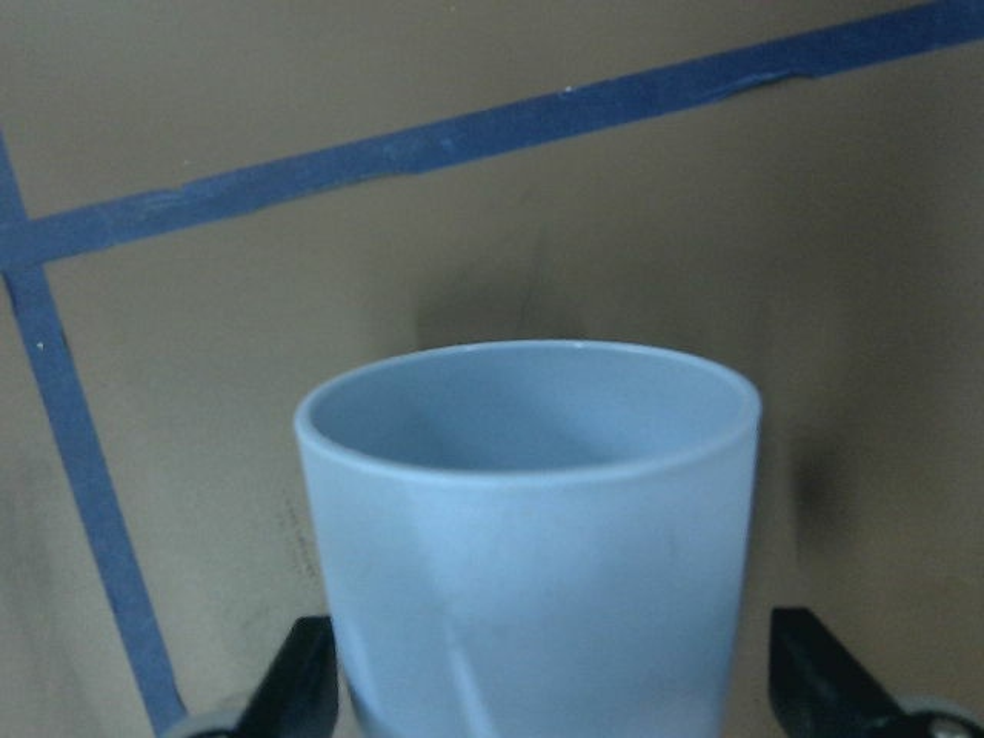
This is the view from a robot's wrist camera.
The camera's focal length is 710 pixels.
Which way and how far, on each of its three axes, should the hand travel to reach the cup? left 6 millimetres, up 44 millimetres, back 52 millimetres
